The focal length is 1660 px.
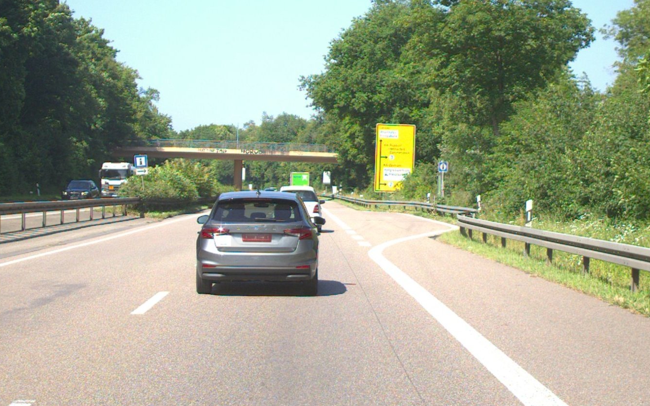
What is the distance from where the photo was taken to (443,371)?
14.0 metres

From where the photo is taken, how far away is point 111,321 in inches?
737

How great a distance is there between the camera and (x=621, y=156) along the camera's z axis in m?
33.7

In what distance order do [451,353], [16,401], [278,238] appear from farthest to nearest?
1. [278,238]
2. [451,353]
3. [16,401]

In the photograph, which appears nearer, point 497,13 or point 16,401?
point 16,401

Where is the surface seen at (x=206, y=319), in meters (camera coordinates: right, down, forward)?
(-1.36, 1.32, 19.00)

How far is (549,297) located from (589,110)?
61.7ft

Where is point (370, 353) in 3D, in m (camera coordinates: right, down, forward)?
(0.42, 1.39, 15.36)

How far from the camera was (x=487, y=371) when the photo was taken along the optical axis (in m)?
14.0

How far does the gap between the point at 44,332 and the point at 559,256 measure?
62.2 ft

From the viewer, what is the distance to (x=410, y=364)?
14483mm

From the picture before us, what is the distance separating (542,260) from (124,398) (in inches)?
879

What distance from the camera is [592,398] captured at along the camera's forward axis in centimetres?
1236

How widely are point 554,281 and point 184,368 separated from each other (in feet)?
46.2

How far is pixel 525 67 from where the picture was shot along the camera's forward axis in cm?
7148

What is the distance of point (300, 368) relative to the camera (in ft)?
46.3

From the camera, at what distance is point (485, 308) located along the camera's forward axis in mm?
21269

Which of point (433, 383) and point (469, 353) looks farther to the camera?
point (469, 353)

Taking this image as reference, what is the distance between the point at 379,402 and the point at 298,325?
21.2 ft

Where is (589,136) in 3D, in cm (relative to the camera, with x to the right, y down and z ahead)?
(647, -161, 4073)

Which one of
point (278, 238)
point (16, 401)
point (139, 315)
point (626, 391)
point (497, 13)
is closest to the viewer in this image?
point (16, 401)

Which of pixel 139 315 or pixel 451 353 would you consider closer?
pixel 451 353

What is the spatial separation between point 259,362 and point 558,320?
5971 mm
